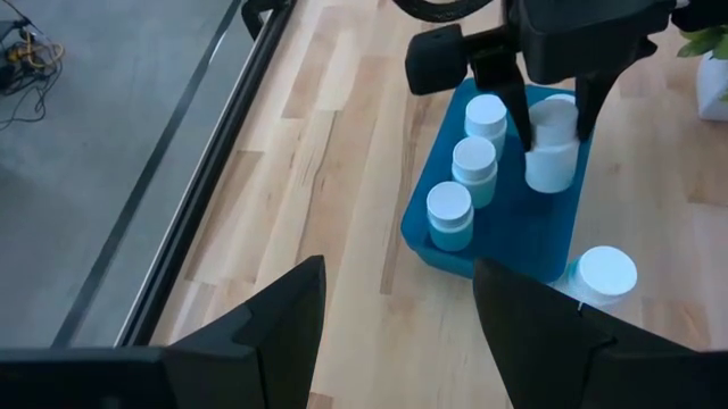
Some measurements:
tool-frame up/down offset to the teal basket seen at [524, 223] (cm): down: 8
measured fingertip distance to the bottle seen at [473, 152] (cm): 23
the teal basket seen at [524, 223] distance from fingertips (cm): 28
